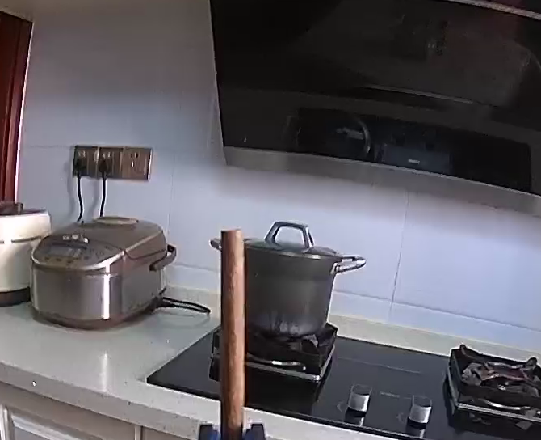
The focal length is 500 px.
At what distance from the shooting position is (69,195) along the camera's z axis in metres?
1.397

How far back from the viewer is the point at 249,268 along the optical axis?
0.905 m

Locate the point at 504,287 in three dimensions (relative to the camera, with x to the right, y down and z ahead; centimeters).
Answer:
(57.4, 14.2, 112.1)

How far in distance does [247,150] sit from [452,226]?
51.5 centimetres

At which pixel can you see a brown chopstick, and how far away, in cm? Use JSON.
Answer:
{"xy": [232, 434], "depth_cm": 11.9}

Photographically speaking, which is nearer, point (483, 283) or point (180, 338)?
point (180, 338)

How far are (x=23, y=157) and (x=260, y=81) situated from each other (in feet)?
2.791

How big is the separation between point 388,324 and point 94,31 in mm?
1166

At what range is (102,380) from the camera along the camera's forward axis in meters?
0.761

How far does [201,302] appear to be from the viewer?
4.161ft

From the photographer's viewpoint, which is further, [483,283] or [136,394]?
[483,283]

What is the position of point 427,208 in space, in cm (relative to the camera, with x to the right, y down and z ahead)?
(37.5, -3.8, 116.0)

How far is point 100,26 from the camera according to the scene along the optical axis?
4.423 ft

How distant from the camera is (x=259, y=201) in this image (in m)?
1.259

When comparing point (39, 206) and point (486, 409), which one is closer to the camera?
point (486, 409)

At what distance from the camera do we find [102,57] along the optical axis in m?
1.353

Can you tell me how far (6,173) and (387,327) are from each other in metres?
1.208

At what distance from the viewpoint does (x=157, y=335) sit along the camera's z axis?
1009 mm
